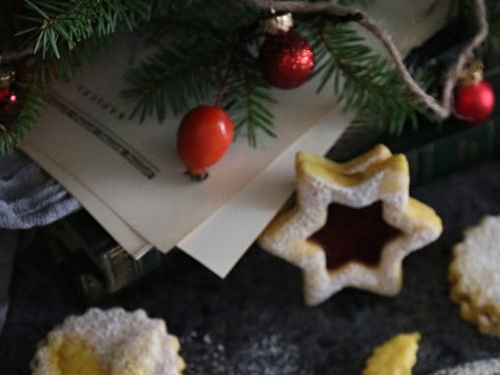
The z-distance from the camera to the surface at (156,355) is 0.630 meters.
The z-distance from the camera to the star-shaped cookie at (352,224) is 0.641 meters.
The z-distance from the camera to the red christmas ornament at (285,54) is 0.617 meters.
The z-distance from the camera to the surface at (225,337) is 0.658 meters.
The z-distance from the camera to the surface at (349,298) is 0.667 meters.
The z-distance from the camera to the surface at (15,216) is 0.624 meters.
